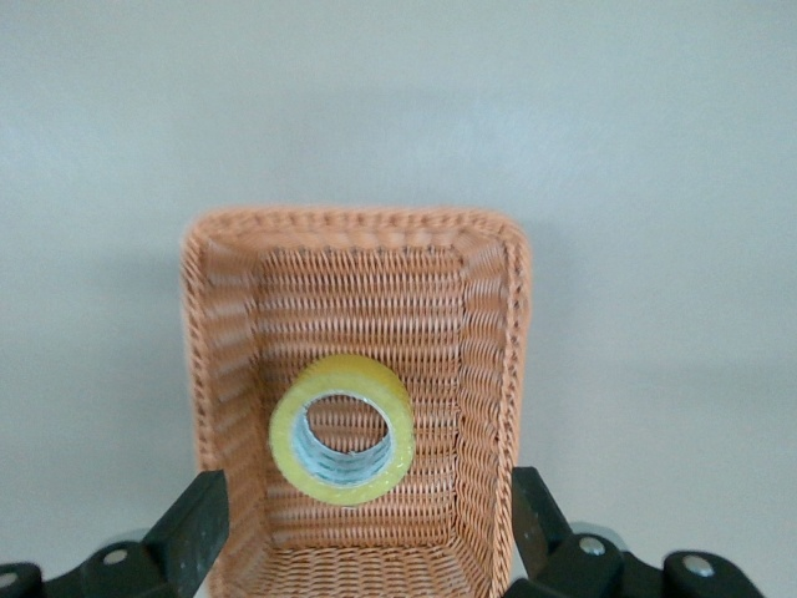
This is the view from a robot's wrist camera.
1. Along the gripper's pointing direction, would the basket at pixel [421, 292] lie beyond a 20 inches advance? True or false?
False.
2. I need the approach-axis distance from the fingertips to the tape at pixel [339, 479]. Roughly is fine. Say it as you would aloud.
Eight inches.
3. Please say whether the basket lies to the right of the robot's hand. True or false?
True.
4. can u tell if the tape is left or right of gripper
Left.
